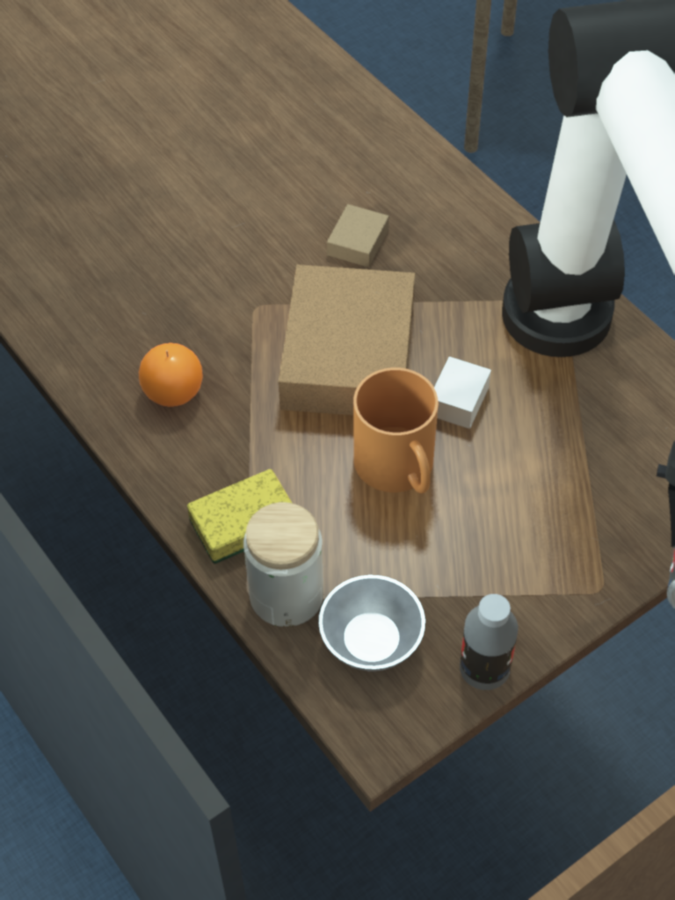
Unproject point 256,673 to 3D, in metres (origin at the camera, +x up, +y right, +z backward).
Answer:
(-0.357, -0.130, -2.337)

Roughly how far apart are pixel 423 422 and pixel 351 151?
19.15 inches

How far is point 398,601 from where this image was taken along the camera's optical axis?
5.081ft

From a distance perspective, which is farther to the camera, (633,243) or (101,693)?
(633,243)

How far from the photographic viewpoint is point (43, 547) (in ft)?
8.127

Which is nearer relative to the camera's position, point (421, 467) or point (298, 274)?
point (421, 467)

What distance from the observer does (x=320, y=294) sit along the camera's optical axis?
1751mm

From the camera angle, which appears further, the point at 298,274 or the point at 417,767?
the point at 298,274

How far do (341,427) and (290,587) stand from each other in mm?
282

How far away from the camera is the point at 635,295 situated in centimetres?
279.1

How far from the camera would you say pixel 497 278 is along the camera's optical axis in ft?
6.029

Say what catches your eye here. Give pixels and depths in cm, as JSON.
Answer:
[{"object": "block", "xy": [460, 391], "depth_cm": 169.2}, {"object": "jar", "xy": [284, 564], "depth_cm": 145.0}]

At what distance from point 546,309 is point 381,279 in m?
0.200

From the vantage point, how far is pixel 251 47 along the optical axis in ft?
6.873

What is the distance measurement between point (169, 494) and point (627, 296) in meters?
1.400

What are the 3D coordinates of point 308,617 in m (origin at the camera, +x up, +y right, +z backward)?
(-0.177, -0.030, -1.548)

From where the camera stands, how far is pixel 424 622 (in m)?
1.513

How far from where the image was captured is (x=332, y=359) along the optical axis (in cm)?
169.3
